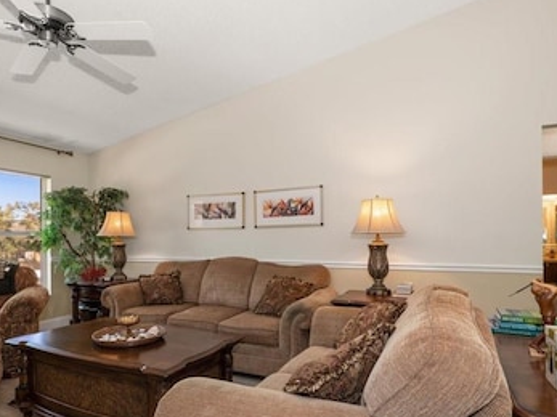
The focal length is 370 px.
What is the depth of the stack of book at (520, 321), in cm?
183.9
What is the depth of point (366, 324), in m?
1.797
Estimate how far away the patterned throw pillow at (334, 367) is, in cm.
123.2
